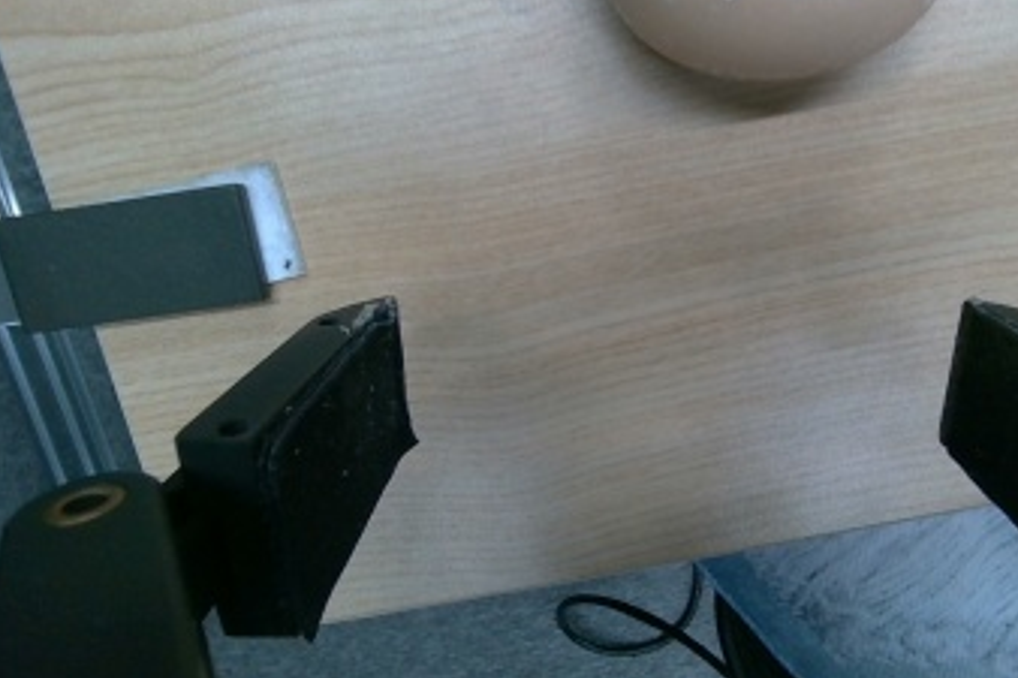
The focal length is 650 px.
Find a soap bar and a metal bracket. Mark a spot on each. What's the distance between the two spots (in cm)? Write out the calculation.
Soap bar: at (775, 7), depth ≈ 8.5 cm
Metal bracket: at (134, 248), depth ≈ 11.2 cm
Gap across the image ≈ 10.8 cm
Depth gap = 11.2 − 8.5 = 2.7 cm
Total distance = √(gap across the image² + depth gap²) = √(10.8² + 2.7²) = 11.1 cm
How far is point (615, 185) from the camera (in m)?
0.112
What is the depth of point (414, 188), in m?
0.113
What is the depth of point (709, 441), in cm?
12.2
